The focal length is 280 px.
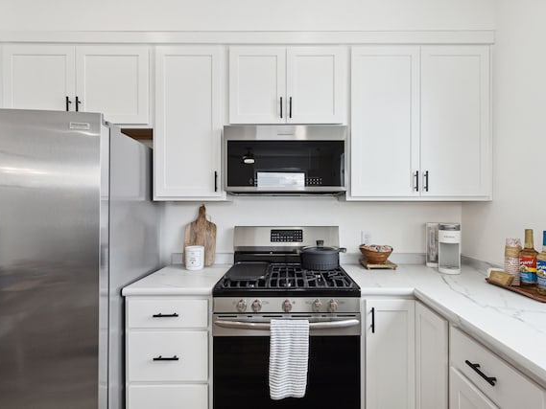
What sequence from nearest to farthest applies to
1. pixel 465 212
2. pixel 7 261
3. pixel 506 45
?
pixel 7 261
pixel 506 45
pixel 465 212

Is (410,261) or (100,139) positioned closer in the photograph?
(100,139)

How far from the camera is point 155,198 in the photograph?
6.25 feet

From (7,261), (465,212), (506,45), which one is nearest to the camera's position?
(7,261)

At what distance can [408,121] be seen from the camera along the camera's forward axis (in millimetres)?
1819

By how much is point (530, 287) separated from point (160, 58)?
2510 mm

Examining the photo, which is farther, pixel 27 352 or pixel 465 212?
pixel 465 212

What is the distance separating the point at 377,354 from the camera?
1.50 m

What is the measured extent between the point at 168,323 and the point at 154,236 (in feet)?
2.29

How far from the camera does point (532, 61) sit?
150cm

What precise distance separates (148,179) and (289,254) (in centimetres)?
111

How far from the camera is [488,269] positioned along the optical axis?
5.45 ft

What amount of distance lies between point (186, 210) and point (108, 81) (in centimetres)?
99

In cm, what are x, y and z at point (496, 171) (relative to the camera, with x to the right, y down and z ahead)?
(144, -21, 176)

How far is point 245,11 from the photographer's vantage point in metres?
1.98

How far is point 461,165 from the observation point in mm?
1809

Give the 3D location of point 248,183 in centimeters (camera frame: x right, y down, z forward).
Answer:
(-16, -14, 183)

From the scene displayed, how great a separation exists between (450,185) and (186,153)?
1750 mm

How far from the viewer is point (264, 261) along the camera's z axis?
2.13 m

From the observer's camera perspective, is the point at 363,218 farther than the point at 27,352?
Yes

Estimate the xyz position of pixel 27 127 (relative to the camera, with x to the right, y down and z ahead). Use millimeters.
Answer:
(-1146, -359, 1376)

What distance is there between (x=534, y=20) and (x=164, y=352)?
271cm

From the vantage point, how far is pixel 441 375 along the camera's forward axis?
1250 mm
